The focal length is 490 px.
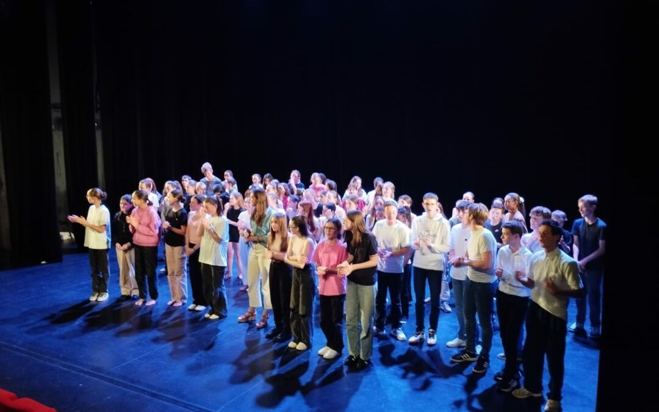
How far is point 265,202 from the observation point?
616 cm

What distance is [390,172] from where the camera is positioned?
1108cm

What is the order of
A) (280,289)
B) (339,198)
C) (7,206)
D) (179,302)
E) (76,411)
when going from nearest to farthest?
(76,411), (280,289), (179,302), (339,198), (7,206)

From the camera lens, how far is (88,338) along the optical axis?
6.03m

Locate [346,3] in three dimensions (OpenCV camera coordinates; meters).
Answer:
(0.37, -4.46, 10.93)

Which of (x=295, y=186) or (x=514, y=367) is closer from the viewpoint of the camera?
(x=514, y=367)

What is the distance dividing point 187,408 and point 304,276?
176cm

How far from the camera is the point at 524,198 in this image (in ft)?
31.3

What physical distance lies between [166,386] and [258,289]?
181 cm

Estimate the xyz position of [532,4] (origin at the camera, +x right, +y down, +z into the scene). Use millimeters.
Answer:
(3653, -3615, 8875)

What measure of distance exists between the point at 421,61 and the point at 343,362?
23.3ft

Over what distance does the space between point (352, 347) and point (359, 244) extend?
3.61 feet

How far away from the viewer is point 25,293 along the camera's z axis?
26.2 feet

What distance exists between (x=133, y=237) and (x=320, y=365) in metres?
3.51

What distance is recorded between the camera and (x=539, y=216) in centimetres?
546

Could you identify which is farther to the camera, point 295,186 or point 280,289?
point 295,186

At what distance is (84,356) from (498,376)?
14.6ft

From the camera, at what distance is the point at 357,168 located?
11.5 m

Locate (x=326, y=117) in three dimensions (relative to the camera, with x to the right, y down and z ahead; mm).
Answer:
(-65, -2107, 11773)

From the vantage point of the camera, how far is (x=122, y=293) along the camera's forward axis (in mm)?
7457

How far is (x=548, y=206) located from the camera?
9250mm

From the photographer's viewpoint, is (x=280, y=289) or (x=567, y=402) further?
(x=280, y=289)

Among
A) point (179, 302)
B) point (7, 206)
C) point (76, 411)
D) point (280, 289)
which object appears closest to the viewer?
point (76, 411)
